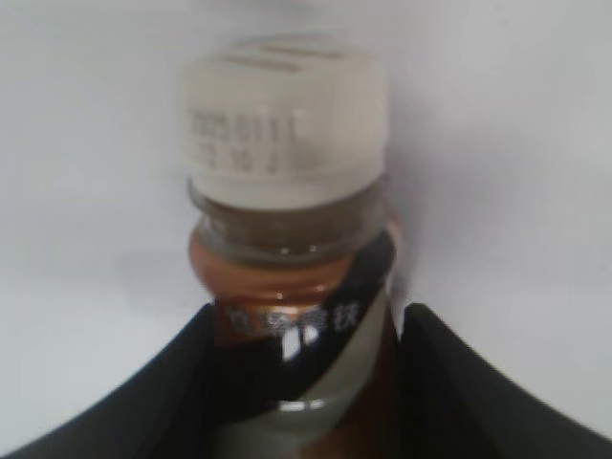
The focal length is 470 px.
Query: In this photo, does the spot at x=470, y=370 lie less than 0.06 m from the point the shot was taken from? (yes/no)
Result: No
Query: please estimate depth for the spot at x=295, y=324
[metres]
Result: 0.069 m
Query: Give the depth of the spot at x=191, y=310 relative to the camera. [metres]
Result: 0.132 m
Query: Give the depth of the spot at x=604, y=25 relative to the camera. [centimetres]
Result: 8.7 cm
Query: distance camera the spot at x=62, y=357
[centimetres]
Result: 14.5 cm
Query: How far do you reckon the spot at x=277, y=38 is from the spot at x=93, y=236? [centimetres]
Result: 6.7 cm
